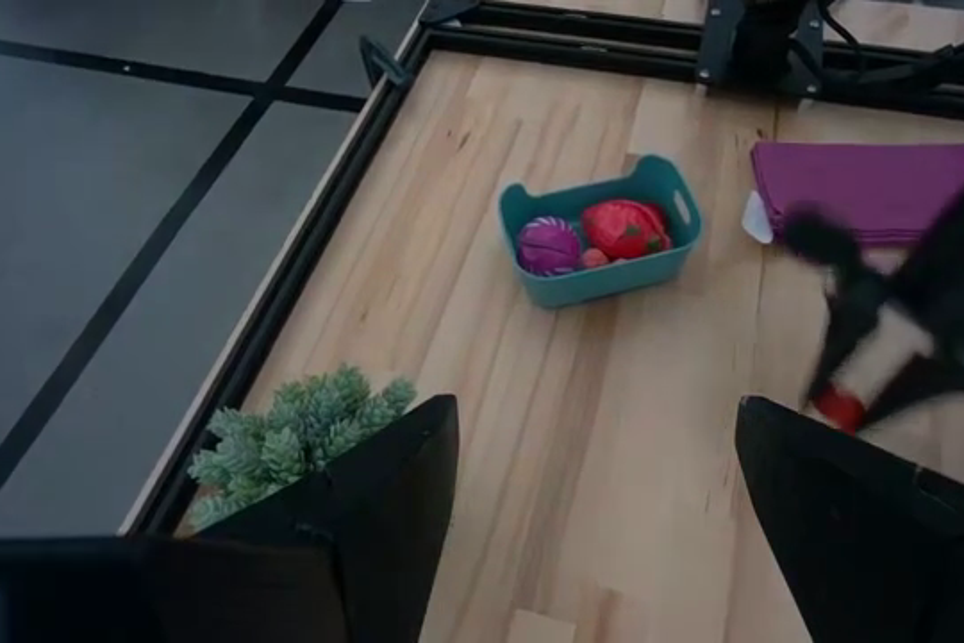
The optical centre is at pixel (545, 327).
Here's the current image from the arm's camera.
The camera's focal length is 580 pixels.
Question: Identify the purple ball and give its position relative to the camera as x, y, z in millimetres, using the axes x forward, y left, z up.
Answer: 465, -2, 69

Question: Measured from the gripper fingertips, where does the teal tupperware sit? Use millimetres and the camera axes x forward, y left, z up, and give x, y, z.
Answer: 387, -84, 141

